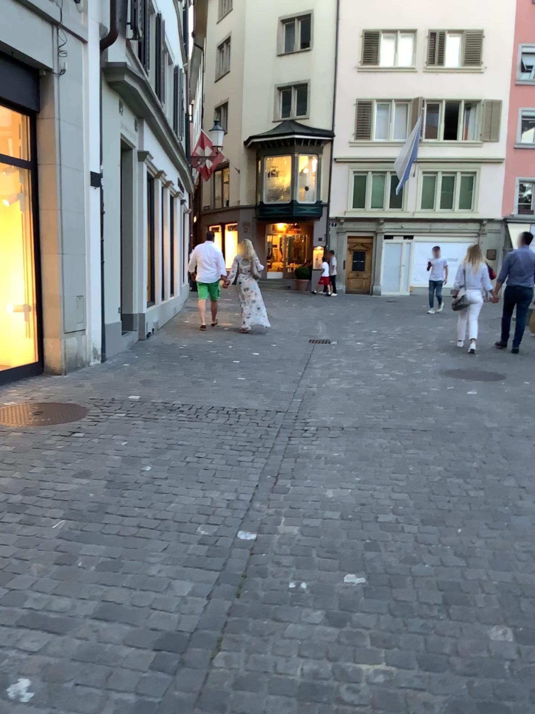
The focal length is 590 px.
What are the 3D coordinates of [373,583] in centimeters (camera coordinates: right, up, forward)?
(44, -97, 244)

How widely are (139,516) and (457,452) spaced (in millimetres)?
2265

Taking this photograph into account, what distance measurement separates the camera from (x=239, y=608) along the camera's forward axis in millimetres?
2285

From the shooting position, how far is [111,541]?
2764mm

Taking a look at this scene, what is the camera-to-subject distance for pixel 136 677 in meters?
1.89

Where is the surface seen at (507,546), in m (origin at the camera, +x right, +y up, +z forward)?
(1.12, -0.92, 2.75)

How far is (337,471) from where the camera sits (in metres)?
3.75

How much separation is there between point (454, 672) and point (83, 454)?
8.94ft

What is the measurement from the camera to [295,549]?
2758 millimetres

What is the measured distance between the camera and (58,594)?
233cm

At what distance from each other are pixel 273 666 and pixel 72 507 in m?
1.57

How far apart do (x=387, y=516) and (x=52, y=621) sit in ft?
5.59

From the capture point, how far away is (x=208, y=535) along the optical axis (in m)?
2.88

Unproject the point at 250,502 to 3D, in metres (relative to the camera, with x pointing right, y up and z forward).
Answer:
(-0.09, -0.85, 3.29)

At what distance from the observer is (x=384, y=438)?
4418 mm

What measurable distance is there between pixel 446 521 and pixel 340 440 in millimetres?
1398

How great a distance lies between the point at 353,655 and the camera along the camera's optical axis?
200 centimetres
